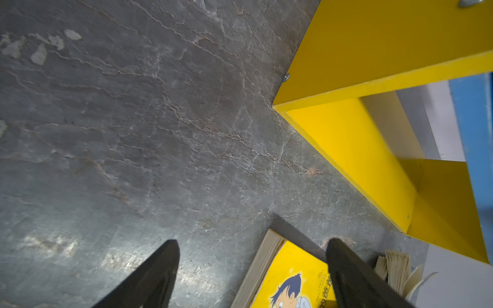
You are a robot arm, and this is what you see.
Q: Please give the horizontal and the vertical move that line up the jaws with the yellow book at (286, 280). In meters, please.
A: 0.044 to the right, then 0.126 down
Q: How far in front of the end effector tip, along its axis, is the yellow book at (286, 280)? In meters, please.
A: 0.054
